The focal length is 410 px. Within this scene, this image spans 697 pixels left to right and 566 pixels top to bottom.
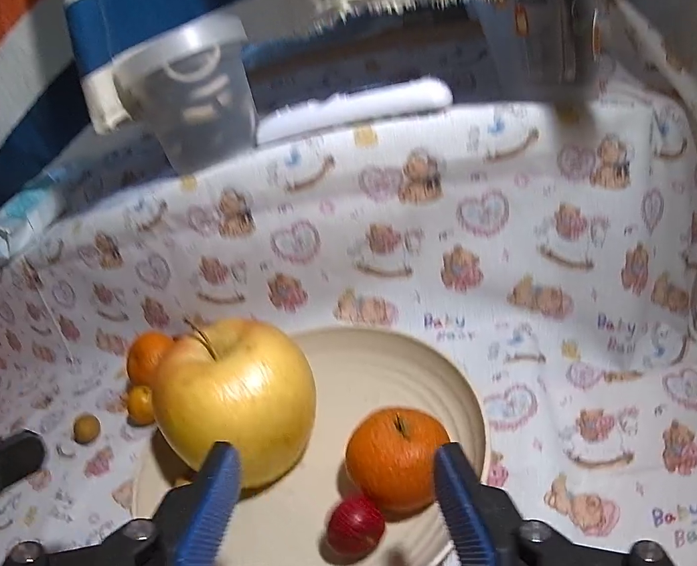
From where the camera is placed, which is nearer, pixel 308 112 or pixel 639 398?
pixel 639 398

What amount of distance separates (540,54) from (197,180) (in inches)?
9.82

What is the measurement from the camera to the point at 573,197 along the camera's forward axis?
0.242 m

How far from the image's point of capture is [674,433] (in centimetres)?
16.5

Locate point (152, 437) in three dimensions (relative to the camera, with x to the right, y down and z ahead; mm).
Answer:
(-121, 92, 219)

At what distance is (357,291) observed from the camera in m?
0.307

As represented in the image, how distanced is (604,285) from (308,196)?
0.685 feet

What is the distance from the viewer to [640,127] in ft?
0.686

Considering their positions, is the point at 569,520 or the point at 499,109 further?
the point at 499,109

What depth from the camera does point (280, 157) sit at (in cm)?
26.5

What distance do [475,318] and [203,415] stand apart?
20.0cm

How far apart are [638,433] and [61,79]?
1.670 ft

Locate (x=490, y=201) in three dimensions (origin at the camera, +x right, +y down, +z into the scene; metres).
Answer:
(0.094, -0.057, 0.260)

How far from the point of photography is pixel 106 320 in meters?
0.357

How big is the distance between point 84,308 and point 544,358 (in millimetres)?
414

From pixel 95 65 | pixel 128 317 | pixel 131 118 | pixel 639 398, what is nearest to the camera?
pixel 639 398

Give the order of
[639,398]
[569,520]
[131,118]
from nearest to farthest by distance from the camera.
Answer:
[569,520]
[639,398]
[131,118]

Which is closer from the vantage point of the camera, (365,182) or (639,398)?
(639,398)

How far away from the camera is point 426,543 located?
0.147 m

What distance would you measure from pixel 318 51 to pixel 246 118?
0.502ft

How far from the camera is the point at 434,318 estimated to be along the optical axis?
29.6 centimetres

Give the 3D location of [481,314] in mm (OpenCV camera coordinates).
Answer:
(96, 21, 287)

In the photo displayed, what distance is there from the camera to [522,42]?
0.213 metres
